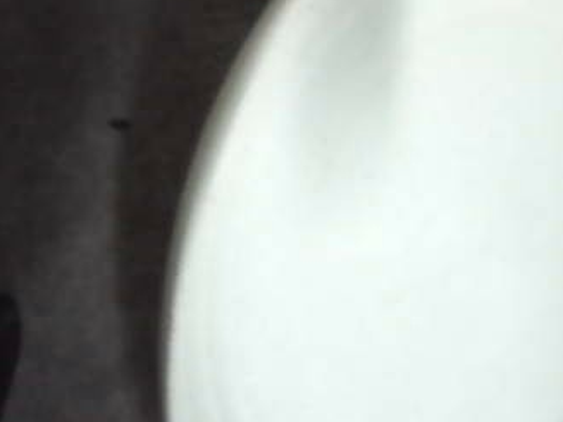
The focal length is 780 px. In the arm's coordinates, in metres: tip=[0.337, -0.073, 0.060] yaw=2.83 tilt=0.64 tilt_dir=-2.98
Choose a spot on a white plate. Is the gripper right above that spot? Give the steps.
White plate: at (503, 105)
Where the gripper would land: (226, 269)
Error right in the picture: about 0.083 m
Error up in the picture: about 0.028 m
Picture right, in the arm's axes = (cos(yaw), sin(yaw)) = (cos(2.83), sin(2.83)) = (-0.952, 0.307)
Picture up, in the arm's axes = (-sin(yaw), cos(yaw)) = (-0.307, -0.952)
Move = error right * picture right + error up * picture up = 0.083 * (-0.952, 0.307) + 0.028 * (-0.307, -0.952) = (-0.088, -0.001) m
Goal = tip + move = (0.337, -0.073) + (-0.088, -0.001) = (0.249, -0.074) m
Distance to move = sqrt((-0.088)^2 + (-0.001)^2) = 0.088 m
Lined up (within 0.02 m)? 0.088 >= 0.02, so no
